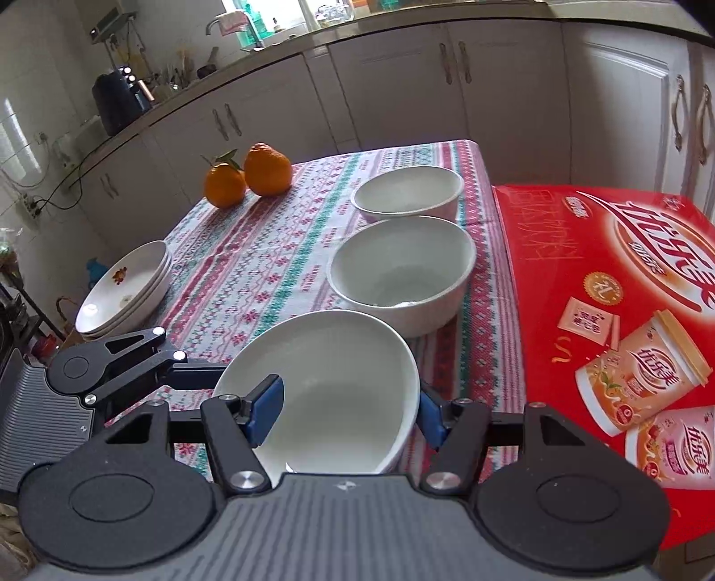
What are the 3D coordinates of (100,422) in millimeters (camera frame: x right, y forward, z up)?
(-128, 131, -60)

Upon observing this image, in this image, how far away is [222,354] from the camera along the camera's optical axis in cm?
29.5

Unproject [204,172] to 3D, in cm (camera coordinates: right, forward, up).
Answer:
(-59.8, 124.1, 57.1)

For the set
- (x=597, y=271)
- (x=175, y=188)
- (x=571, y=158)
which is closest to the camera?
(x=597, y=271)

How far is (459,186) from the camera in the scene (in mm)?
292

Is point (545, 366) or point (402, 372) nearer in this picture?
point (402, 372)

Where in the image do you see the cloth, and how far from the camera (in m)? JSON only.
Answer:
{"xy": [268, 264], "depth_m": 0.381}

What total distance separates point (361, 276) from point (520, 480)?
0.23 m

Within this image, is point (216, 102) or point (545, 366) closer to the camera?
point (545, 366)

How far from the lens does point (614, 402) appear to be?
0.17m

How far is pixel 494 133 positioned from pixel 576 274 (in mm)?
918

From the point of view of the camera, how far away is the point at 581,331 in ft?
0.71

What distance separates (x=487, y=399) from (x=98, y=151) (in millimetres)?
1837

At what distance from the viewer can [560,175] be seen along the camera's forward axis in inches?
37.65

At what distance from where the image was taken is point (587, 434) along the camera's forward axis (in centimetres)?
6.2

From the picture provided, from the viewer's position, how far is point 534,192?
0.36 metres

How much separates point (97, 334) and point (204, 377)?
0.27 metres

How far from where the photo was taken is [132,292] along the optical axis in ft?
1.40

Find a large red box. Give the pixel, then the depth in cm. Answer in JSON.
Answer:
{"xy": [617, 286], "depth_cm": 22.7}
